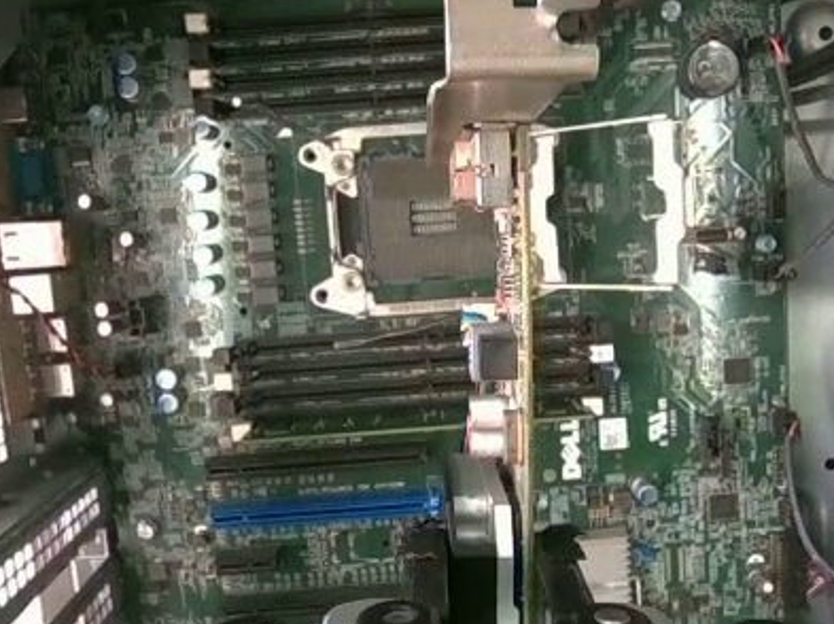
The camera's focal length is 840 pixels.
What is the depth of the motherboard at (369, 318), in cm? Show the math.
Actual size ~ 30.4 cm
Edges: (25, 329), (783, 306)
Apparent size = sqrt((783 - 25)**2 + (329 - 306)**2) = 758 px
Depth = focal length * actual size / apparent size = 840 * 30.4 / 758 = 33.7 cm
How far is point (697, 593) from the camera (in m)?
0.359
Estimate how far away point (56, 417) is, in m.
0.334
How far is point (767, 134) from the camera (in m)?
0.336
